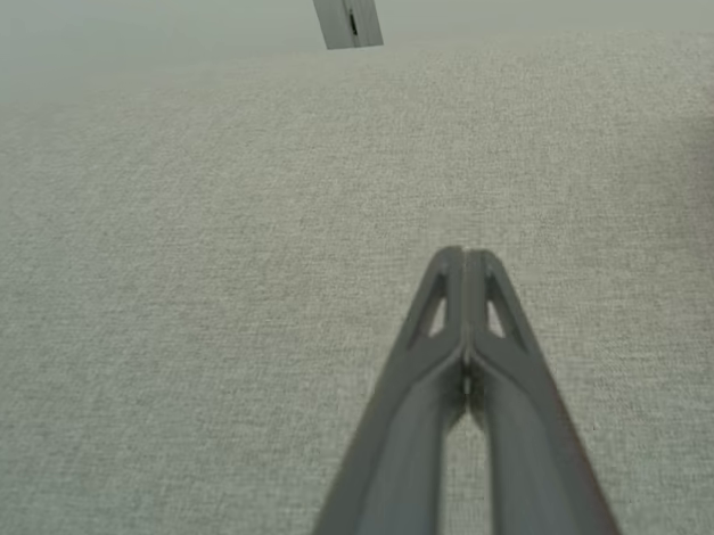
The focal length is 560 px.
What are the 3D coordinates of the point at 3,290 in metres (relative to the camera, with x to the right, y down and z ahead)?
(-0.157, 0.010, 0.279)

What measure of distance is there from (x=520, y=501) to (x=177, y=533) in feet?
0.483

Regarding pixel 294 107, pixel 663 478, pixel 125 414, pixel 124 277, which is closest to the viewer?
pixel 663 478

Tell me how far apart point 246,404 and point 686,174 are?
0.199m

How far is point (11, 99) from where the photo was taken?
48.2 centimetres

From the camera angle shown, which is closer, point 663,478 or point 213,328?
point 663,478

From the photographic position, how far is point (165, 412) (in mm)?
209

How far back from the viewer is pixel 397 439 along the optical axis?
67 millimetres

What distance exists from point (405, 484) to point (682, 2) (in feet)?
2.430

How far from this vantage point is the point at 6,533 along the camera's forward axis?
196mm

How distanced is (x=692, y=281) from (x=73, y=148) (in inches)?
13.97

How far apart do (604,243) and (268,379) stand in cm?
13.4

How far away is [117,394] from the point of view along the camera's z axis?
0.719ft

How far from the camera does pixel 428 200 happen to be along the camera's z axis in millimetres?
249

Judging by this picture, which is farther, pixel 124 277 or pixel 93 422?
pixel 124 277

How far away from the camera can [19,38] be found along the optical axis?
2.677ft

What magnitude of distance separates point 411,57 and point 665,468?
1.013ft

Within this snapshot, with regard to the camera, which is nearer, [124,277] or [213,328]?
[213,328]

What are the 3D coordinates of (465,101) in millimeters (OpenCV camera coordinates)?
(61, -93, 306)

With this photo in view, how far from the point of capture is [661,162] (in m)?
0.232

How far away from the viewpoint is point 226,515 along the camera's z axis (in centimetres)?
18.0

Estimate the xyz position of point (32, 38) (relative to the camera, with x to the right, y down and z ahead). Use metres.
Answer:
(-0.441, -0.315, 0.812)

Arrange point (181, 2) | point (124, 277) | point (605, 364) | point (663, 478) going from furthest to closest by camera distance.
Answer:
point (181, 2) → point (124, 277) → point (605, 364) → point (663, 478)
